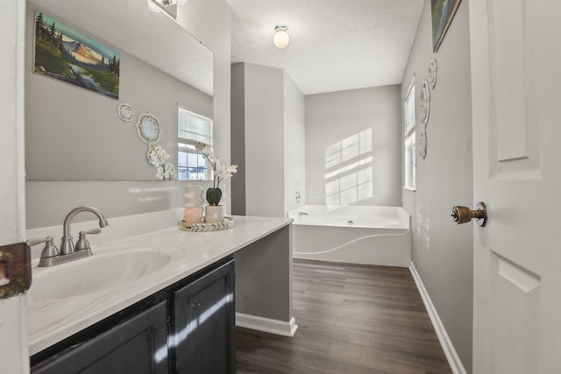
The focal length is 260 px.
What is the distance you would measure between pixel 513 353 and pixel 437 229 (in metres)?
1.46

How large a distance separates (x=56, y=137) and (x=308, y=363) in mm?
1714

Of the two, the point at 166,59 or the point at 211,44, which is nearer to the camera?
the point at 166,59

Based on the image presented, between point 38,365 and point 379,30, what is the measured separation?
3.21m

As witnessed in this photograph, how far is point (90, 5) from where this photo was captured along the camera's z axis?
113 centimetres

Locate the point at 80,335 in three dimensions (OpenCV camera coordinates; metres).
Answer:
(-0.44, 0.33, 0.57)

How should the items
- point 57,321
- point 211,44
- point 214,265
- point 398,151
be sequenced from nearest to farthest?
point 57,321, point 214,265, point 211,44, point 398,151

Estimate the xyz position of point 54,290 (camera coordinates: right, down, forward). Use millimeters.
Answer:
(-729, 334, 834)

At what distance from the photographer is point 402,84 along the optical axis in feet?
13.0

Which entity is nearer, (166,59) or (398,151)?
(166,59)

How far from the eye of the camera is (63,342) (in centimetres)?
54

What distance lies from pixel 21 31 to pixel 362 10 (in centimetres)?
257

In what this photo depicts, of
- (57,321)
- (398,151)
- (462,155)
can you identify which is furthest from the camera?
(398,151)

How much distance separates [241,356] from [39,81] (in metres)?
1.71

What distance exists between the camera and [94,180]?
3.77 ft

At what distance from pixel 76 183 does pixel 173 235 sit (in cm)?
48

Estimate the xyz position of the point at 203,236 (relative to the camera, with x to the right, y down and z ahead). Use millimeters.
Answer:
(-391, 255, 1317)

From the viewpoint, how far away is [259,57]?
10.6ft

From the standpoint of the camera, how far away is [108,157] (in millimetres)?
1208

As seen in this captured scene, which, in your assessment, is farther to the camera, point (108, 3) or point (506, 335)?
point (108, 3)

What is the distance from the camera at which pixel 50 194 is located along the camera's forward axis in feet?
3.29

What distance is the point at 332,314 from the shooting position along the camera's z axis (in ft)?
6.81

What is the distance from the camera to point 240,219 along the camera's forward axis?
1.91 m
